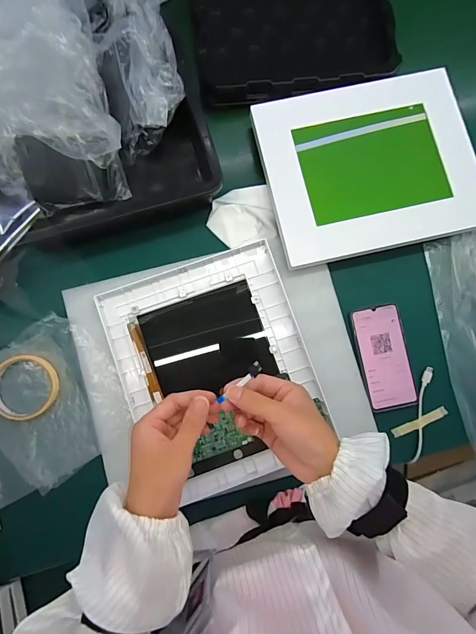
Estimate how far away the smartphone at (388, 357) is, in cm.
50.8
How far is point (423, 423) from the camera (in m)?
0.503
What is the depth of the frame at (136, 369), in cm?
48.8
